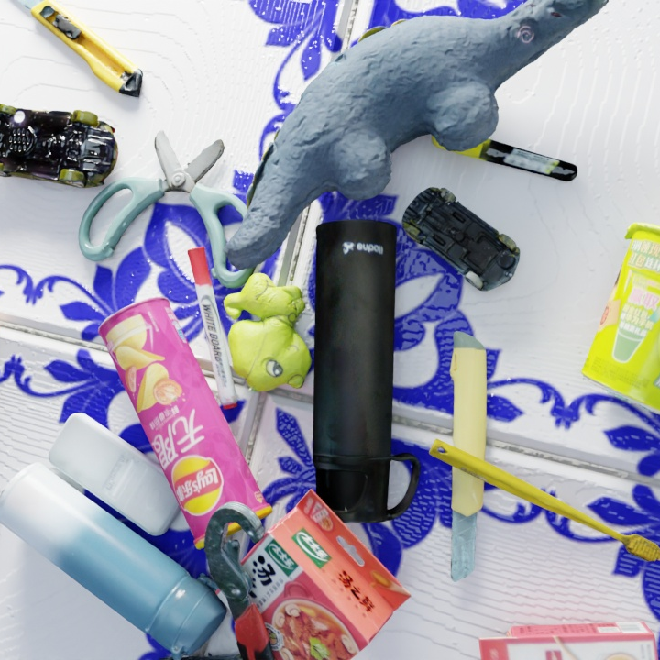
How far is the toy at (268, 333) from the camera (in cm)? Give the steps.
Edges: (264, 273), (264, 391)
Actual size parallel to the image plane ≈ 10.4 cm
Size in pixels = 391 - 273 = 118 px
Focal length ≈ 840 px
Depth = focal length * actual size / size in pixels = 840 * 10.4 / 118 = 74.0 cm
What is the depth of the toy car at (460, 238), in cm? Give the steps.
Edges: (412, 201), (512, 277)
Actual size parallel to the image plane ≈ 10.5 cm
Size in pixels = sqrt((512 - 412)^2 + (277 - 201)^2) = 126 px
Depth = focal length * actual size / size in pixels = 840 * 10.5 / 126 = 70.0 cm
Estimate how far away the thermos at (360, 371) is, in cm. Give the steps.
Edges: (343, 220), (372, 522)
Actual size parallel to the image plane ≈ 25.3 cm
Size in pixels = sqrt((372 - 343)^2 + (522 - 220)^2) = 303 px
Depth = focal length * actual size / size in pixels = 840 * 25.3 / 303 = 70.1 cm
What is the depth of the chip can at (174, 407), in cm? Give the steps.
Edges: (158, 297), (263, 518)
Actual size parallel to the image plane ≈ 21.2 cm
Size in pixels = sqrt((263 - 158)^2 + (518 - 297)^2) = 245 px
Depth = focal length * actual size / size in pixels = 840 * 21.2 / 245 = 72.7 cm
